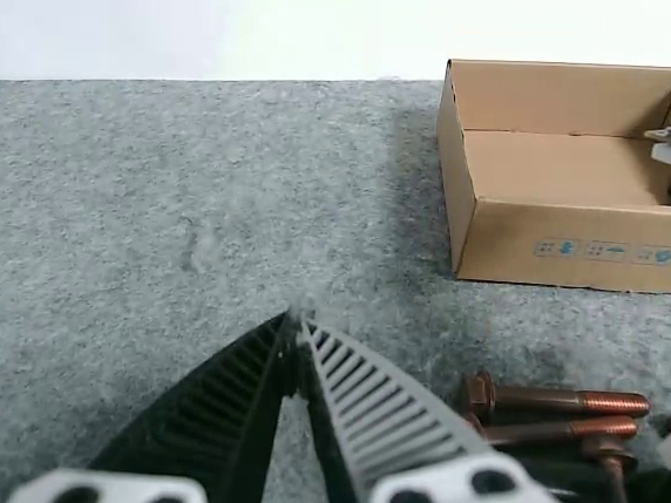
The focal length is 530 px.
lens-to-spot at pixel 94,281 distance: 10.5 in.
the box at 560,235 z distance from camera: 9.4 in.
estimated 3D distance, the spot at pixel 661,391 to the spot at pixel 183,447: 8.4 in.
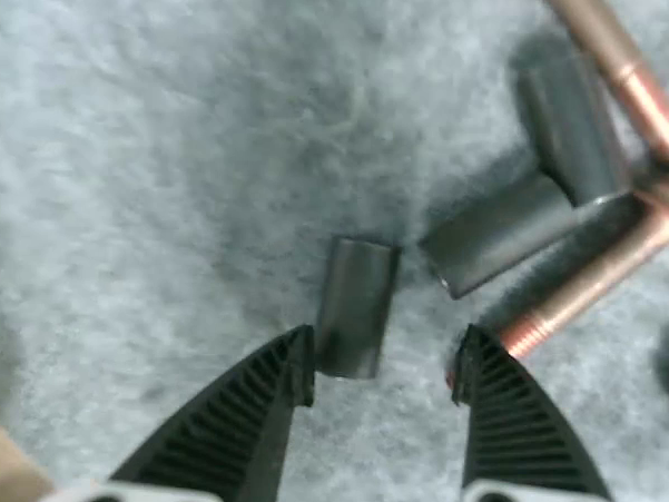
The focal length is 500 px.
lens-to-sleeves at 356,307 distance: 4.9 in.
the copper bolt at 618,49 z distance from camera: 4.5 in.
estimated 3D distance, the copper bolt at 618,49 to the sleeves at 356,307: 3.4 in.
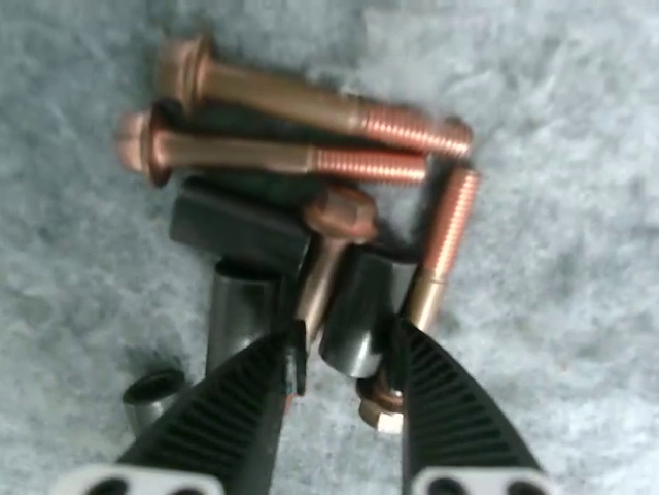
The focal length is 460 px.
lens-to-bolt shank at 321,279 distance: 4.7 in.
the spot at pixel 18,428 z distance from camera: 6.0 in.
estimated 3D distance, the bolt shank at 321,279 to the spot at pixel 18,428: 4.6 in.
